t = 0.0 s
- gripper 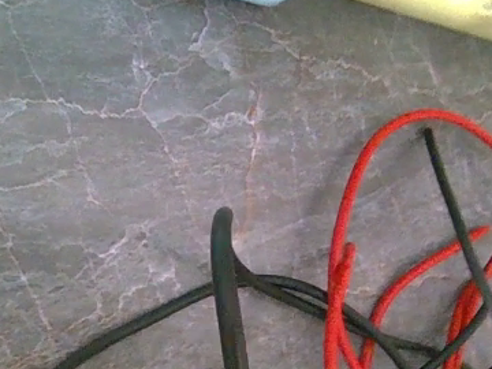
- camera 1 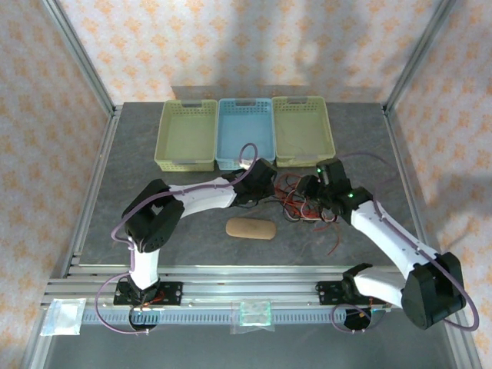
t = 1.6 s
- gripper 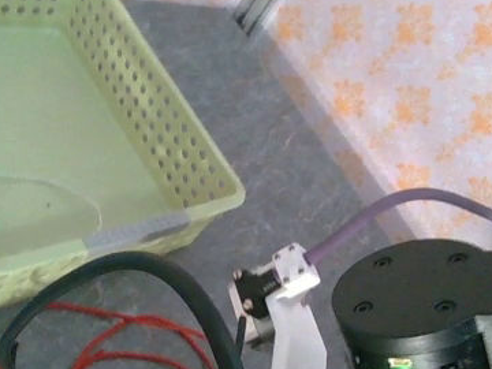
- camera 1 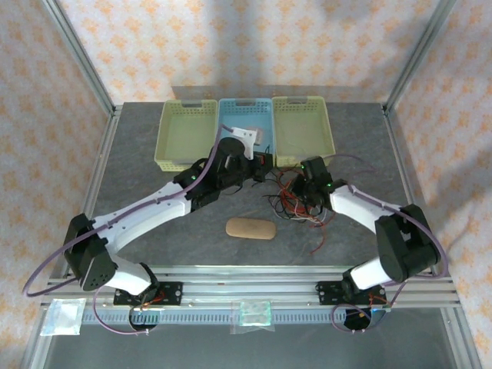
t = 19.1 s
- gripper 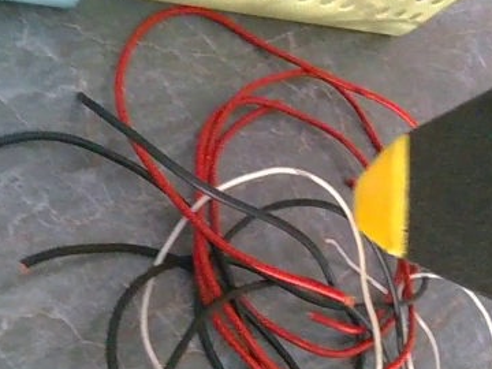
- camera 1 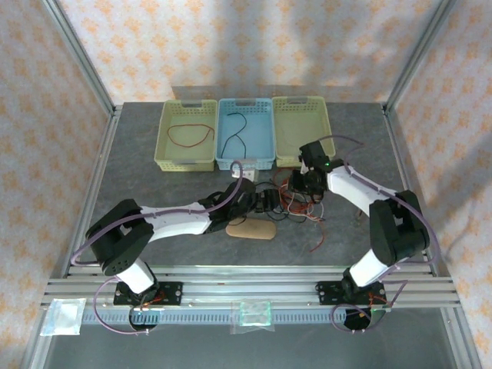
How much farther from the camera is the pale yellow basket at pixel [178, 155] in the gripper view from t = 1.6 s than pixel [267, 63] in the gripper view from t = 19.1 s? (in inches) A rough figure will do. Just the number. 8
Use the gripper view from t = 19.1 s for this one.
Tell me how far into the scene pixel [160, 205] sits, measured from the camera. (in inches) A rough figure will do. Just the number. 8
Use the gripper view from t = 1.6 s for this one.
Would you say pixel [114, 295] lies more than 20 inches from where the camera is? No.
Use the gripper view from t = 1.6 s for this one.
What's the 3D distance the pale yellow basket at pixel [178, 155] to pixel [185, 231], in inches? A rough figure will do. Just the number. 3
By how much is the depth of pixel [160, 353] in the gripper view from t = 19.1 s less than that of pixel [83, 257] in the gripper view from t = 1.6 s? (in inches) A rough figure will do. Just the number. 5
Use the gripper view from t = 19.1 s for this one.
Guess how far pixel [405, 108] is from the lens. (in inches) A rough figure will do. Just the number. 13
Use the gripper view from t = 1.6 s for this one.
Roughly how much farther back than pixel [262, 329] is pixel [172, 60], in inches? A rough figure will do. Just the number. 14
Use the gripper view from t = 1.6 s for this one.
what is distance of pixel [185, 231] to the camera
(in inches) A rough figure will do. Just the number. 16
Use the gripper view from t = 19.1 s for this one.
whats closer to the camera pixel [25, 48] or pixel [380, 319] pixel [25, 48]
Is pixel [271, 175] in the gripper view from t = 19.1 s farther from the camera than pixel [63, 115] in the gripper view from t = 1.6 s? No.
